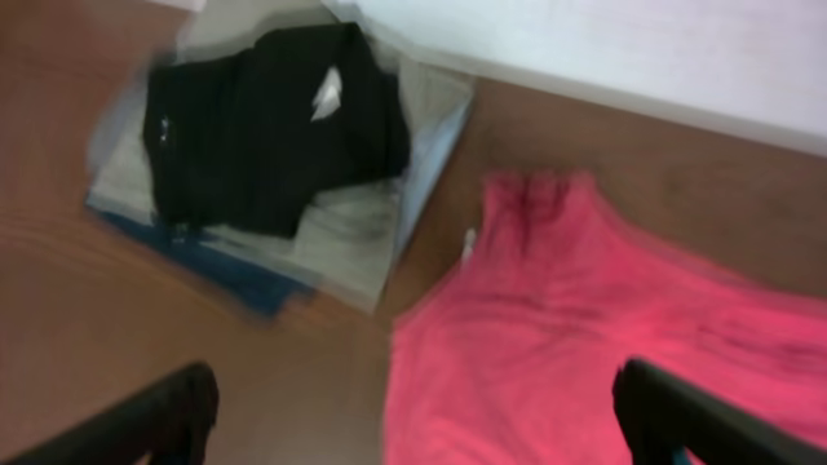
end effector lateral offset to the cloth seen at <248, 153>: left: 0.135 meters
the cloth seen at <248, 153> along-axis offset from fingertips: 0.259 meters
